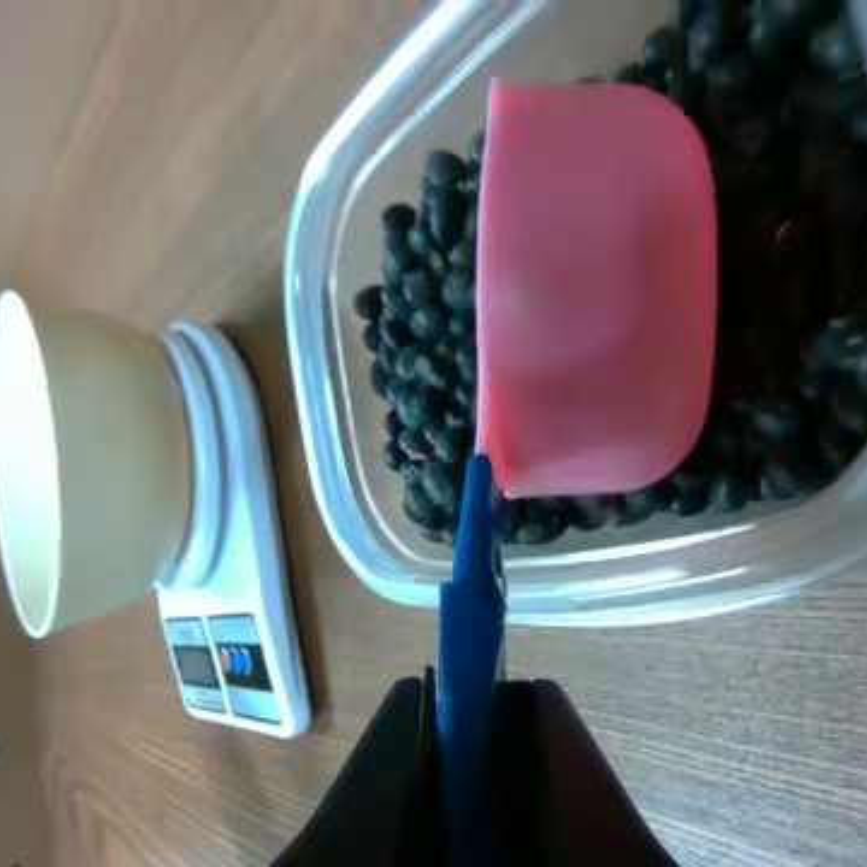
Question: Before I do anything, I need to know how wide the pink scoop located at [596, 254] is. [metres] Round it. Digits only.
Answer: 0.04

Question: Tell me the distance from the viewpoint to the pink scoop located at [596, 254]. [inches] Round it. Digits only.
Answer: 5

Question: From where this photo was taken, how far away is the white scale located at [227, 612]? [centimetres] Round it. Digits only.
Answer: 40

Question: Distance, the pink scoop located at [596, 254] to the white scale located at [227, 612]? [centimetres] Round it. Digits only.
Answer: 34

